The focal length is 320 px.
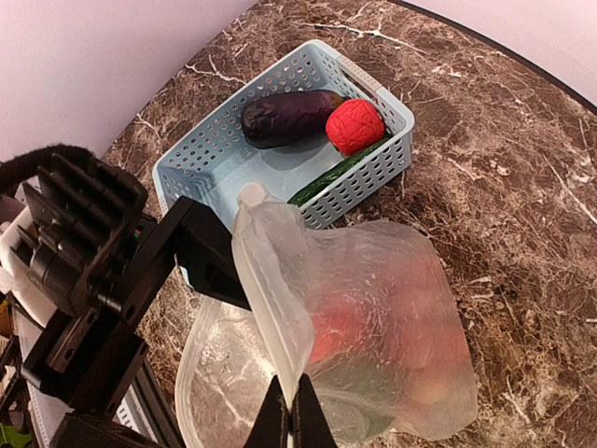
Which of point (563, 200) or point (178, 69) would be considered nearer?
point (563, 200)

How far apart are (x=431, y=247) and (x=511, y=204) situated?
106 mm

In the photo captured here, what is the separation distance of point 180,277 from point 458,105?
0.453 metres

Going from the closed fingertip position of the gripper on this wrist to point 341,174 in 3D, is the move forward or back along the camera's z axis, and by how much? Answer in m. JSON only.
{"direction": "forward", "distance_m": 0.224}

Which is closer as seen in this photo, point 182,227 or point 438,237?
point 182,227

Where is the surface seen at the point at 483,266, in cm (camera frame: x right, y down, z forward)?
(20.2, 4.3, 29.0)

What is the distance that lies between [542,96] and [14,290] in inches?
21.37

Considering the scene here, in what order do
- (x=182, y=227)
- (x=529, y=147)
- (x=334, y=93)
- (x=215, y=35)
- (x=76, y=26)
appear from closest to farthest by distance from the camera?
(x=182, y=227) < (x=529, y=147) < (x=334, y=93) < (x=76, y=26) < (x=215, y=35)

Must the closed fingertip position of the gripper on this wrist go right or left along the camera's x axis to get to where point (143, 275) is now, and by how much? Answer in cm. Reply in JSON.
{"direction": "left", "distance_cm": 6.4}

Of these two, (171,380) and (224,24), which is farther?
(224,24)

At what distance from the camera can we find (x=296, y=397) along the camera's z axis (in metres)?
0.077

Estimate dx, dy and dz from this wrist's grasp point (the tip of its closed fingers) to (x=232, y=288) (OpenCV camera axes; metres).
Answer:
(-0.034, -0.014, 0.089)

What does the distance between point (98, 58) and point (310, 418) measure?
764mm

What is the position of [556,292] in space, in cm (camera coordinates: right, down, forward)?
(27.5, 7.0, 24.5)

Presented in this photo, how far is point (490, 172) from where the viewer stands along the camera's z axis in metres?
0.314

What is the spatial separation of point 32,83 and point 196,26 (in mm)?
398

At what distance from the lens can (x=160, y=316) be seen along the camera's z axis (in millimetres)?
441

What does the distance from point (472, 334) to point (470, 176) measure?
174 mm

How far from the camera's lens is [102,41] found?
0.529 meters

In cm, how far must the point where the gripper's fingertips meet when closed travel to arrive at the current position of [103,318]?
9.8

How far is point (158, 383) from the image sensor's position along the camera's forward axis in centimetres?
40.5

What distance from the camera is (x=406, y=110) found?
0.293m

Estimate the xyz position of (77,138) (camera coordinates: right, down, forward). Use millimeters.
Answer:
(-525, -213, 653)

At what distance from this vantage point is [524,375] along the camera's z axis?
23.5cm

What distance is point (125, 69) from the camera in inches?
23.83

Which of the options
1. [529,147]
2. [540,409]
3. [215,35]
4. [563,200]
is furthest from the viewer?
[215,35]

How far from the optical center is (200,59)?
0.632 metres
